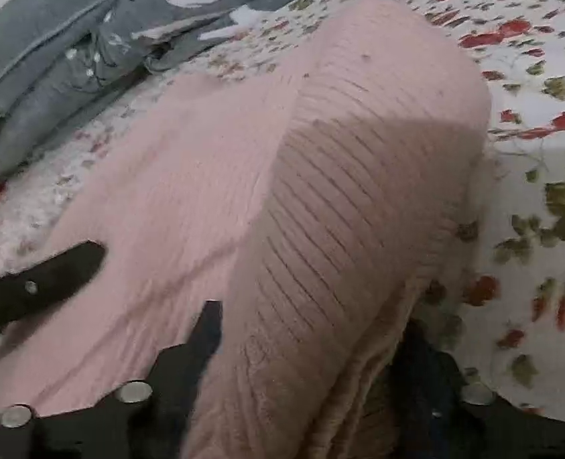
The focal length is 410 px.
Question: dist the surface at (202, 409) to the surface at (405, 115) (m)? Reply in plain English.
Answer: Roughly 0.075m in a straight line.

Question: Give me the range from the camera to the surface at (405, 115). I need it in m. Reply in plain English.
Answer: I'd estimate 0.086m.

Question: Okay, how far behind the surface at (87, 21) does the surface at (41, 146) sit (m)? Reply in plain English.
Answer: Roughly 0.194m.

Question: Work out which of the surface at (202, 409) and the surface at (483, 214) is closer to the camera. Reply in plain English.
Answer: The surface at (202, 409) is nearer the lens.

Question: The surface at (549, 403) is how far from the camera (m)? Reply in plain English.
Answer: The camera is 0.077m from the surface at (549, 403).

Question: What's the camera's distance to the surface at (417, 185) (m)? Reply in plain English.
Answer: Approximately 0.085m.

